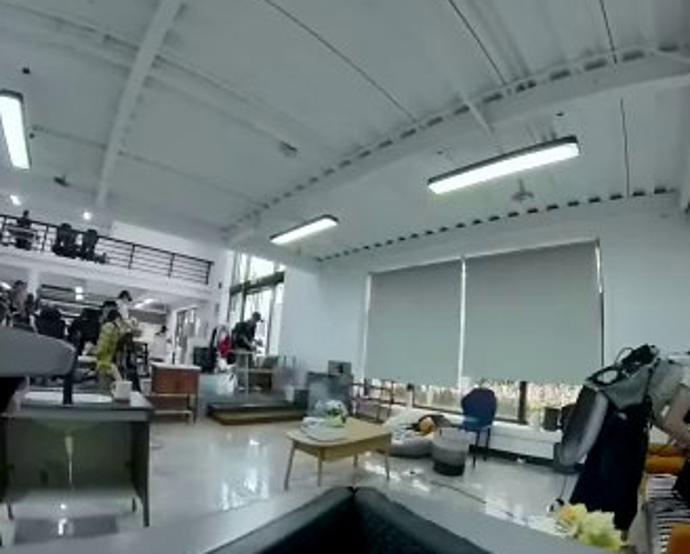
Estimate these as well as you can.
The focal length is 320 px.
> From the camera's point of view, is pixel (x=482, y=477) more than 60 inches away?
yes
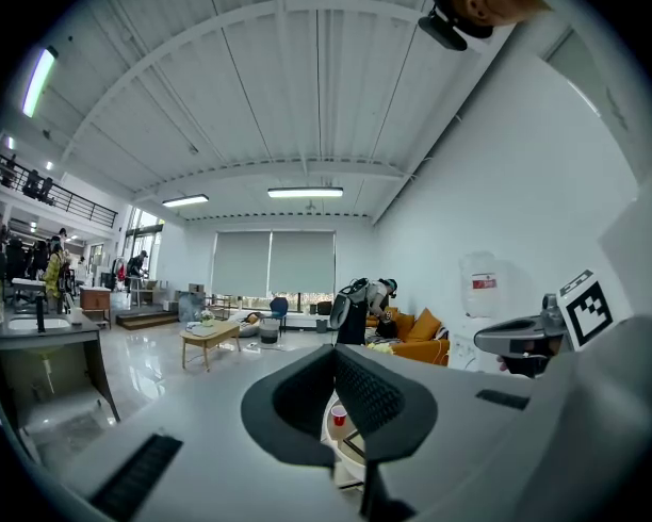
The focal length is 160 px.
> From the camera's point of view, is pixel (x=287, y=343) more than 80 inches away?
yes
